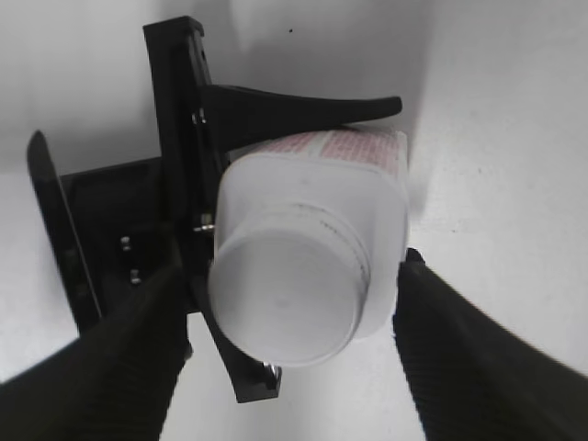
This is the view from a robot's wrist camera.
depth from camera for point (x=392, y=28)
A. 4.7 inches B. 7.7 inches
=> B
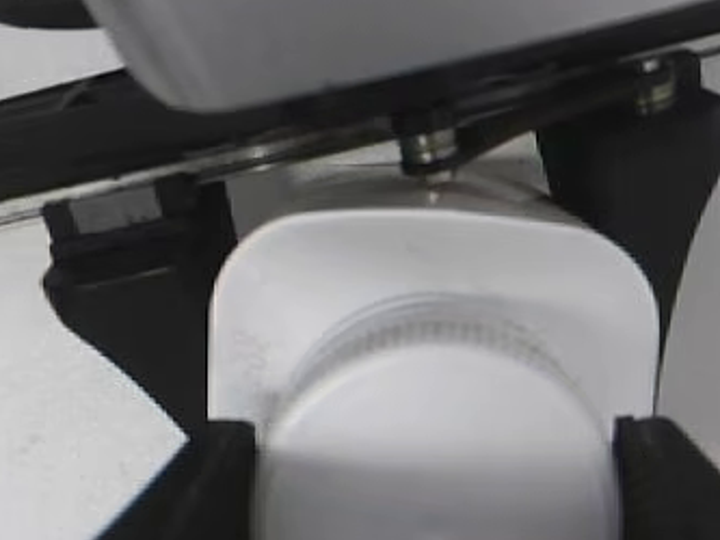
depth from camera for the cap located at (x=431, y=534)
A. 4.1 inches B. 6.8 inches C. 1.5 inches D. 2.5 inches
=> A
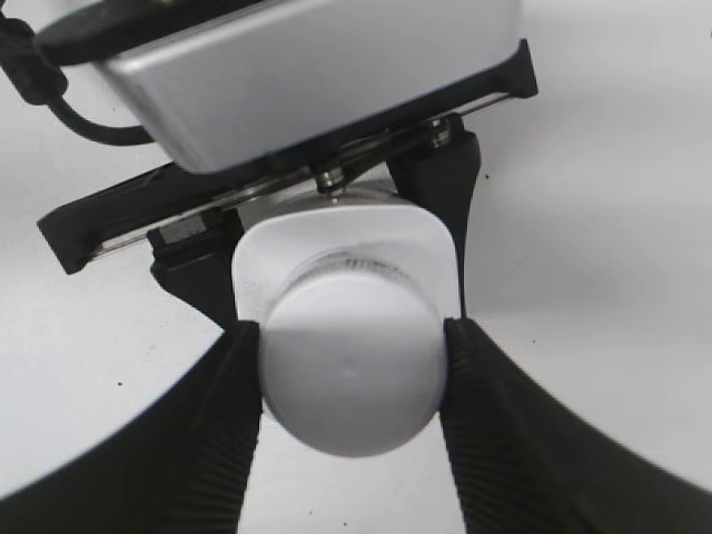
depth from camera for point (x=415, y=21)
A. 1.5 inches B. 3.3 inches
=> B
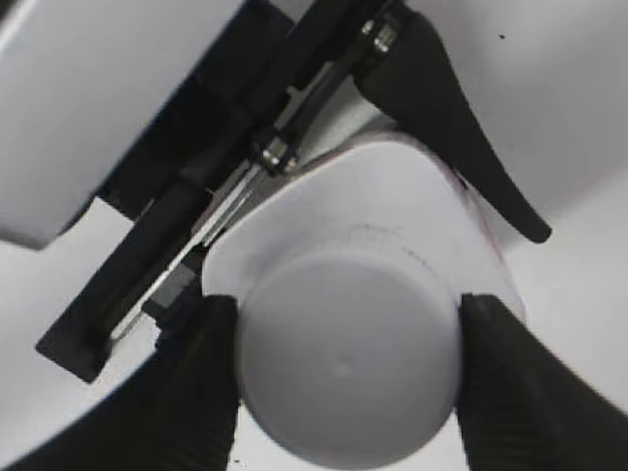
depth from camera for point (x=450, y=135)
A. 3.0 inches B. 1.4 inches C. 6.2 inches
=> C
